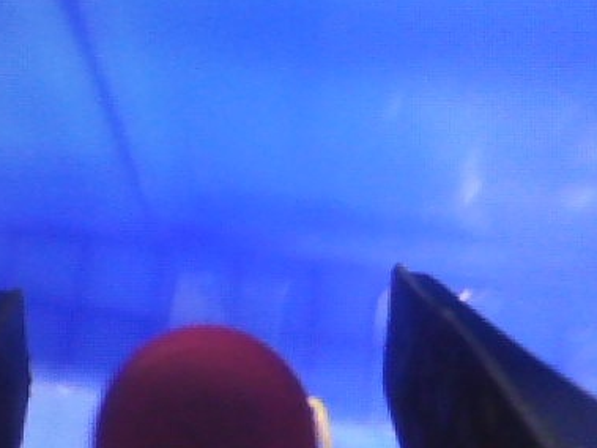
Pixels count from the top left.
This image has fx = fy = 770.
Q1. Using the camera on the wrist, should the hand be nudged up or down to point right at the blurred red button seen at (x=199, y=426)? Answer in a sentence.
A1. From the wrist cam's viewpoint, getting the tool on the blurred red button seen at (x=199, y=426) means going down.

Q2. How far ahead, along the approach direction, is the blurred red button seen at (x=199, y=426) from the gripper fingers? Answer in a sentence.
A2. The gripper's remaining advance to be level with the blurred red button seen at (x=199, y=426) is 0.6 in.

